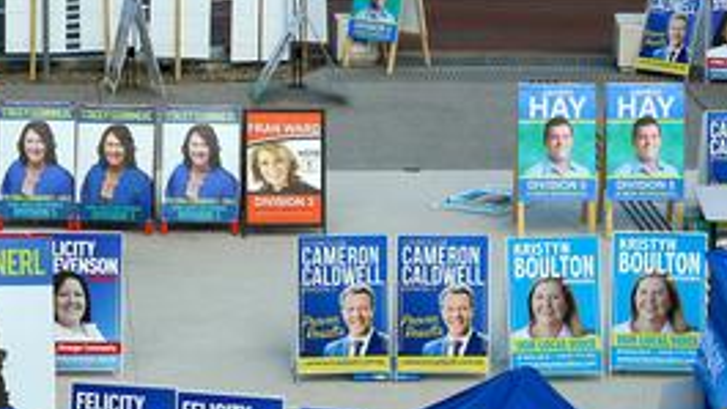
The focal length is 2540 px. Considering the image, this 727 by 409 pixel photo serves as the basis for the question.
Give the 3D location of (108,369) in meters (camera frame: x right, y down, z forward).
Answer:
(-1.50, 0.97, 14.89)

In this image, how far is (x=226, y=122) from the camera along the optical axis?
18.0 meters

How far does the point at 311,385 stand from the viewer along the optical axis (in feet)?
49.0

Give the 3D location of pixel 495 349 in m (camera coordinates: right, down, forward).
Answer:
(0.81, 0.89, 15.65)

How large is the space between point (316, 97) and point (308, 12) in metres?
1.01

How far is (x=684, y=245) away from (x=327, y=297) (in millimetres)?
2094

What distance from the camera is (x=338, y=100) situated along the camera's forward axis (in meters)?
23.1

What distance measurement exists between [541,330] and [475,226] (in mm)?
3724

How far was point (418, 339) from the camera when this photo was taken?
1496 centimetres

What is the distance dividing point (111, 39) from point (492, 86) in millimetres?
3646

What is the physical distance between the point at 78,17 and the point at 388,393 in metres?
10.3

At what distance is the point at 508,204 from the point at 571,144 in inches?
43.8

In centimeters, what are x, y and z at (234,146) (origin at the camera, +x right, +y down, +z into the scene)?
(-91, -41, 1797)

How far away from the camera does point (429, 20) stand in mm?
27503

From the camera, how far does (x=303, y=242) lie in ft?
48.4

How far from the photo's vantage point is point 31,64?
77.8ft

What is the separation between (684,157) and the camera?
1903cm

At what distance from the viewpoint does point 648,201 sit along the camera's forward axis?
18609 mm
